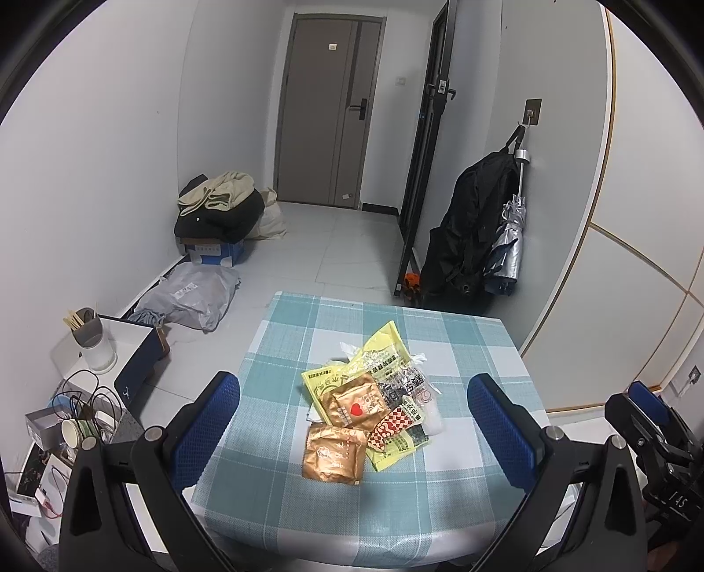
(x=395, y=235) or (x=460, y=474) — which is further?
(x=395, y=235)

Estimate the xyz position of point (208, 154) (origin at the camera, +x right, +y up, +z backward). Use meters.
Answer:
(-0.829, 0.853, -1.253)

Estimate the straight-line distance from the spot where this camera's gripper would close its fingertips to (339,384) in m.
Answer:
0.163

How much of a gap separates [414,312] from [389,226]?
1836 mm

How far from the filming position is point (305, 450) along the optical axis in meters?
0.246

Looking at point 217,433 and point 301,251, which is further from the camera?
point 301,251

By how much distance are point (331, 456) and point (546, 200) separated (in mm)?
587

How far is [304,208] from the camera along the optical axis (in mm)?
2325

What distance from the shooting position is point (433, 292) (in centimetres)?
66.7

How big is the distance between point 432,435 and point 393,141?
2.450 meters

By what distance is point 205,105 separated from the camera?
1.029 m

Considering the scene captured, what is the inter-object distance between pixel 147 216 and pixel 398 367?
1.174m

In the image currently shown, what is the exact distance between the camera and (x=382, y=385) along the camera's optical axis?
29.5 cm

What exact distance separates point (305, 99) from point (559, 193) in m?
2.368

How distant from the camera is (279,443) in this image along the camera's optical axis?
25.3cm

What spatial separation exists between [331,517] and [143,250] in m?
1.194

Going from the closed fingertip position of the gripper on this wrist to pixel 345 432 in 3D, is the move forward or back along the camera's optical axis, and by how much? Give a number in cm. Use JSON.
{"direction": "forward", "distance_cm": 13.0}

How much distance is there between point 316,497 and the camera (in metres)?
0.210

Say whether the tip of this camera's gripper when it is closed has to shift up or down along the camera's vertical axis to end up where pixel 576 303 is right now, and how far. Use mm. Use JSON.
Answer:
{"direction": "up", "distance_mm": 31}

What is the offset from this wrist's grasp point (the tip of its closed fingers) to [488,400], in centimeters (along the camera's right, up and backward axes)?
(5.0, -0.1, 4.5)

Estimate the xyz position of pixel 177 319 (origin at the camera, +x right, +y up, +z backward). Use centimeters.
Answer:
(-67.3, -6.9, -90.0)

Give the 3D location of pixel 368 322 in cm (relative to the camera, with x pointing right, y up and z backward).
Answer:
(2.8, -3.4, -44.0)

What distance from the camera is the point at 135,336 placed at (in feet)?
1.985

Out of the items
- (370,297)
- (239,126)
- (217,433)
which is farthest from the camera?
(239,126)

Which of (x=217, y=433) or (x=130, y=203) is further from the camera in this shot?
(x=130, y=203)

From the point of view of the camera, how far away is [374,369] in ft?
0.968

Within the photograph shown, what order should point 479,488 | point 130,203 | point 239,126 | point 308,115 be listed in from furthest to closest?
point 308,115, point 239,126, point 130,203, point 479,488
